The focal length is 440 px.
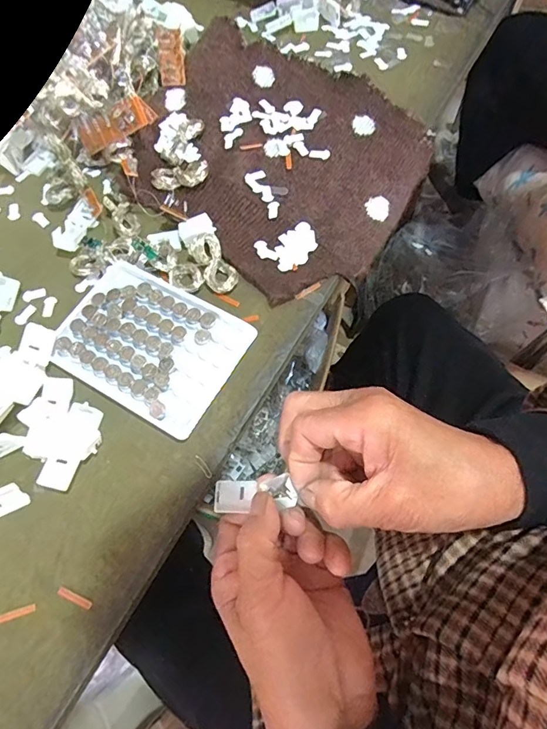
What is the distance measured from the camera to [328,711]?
204 millimetres

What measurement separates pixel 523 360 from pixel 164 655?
791 millimetres

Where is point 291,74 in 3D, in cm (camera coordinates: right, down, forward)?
(1.8, -27.8, 41.8)

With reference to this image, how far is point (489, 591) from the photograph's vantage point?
0.26 m

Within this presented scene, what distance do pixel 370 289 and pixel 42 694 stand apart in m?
0.93

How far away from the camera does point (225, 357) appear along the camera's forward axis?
30.9cm

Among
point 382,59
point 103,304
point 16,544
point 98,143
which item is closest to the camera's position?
point 16,544

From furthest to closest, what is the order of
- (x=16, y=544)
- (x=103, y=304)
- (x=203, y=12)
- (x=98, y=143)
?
(x=203, y=12) → (x=98, y=143) → (x=103, y=304) → (x=16, y=544)

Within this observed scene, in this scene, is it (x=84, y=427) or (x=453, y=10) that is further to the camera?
(x=453, y=10)

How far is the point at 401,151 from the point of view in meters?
0.38

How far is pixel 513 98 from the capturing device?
651mm

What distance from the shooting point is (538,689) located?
0.17 m

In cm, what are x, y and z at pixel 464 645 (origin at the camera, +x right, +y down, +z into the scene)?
(10.6, 15.6, 24.2)

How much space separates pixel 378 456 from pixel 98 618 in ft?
0.61

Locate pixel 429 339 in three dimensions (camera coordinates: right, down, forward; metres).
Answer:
(0.184, -0.029, 0.512)

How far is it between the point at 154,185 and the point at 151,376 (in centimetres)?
17.6

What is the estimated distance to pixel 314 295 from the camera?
0.33 m

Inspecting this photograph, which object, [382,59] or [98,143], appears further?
[382,59]

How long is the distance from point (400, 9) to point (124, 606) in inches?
23.88

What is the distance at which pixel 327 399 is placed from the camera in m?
0.26

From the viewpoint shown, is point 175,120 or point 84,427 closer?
point 84,427

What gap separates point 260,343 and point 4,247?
0.774 ft

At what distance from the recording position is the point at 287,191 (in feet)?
1.19
